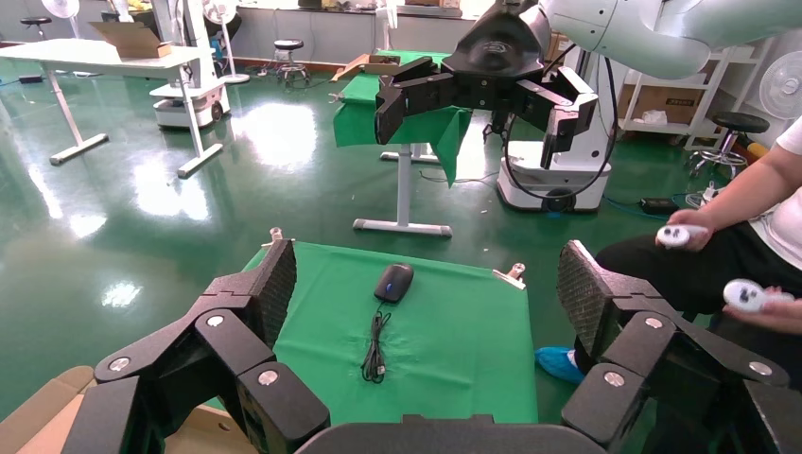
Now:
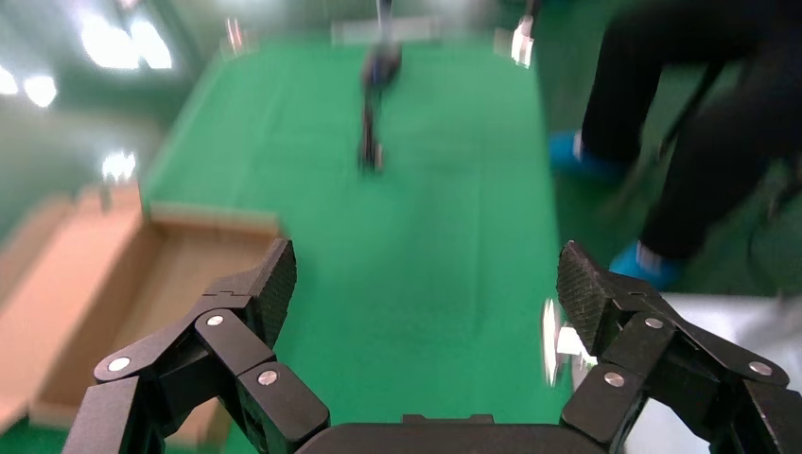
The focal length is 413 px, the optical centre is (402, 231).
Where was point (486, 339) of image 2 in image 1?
out of view
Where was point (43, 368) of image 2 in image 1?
out of view
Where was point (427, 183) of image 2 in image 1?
[420, 396]
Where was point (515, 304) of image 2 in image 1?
out of view
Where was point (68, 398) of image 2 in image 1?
out of view
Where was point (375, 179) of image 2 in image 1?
[375, 385]
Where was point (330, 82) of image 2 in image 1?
[348, 285]
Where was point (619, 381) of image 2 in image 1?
on the gripper
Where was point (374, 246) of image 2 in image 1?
out of view
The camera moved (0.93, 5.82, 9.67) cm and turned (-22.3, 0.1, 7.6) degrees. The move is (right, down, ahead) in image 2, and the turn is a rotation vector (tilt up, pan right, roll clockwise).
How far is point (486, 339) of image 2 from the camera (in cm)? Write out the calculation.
Same point in image 1: out of view, so can't triangulate
Estimated depth ~ 46.2 cm
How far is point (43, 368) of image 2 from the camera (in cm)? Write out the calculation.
Same point in image 1: out of view, so can't triangulate
Estimated depth ~ 42.2 cm
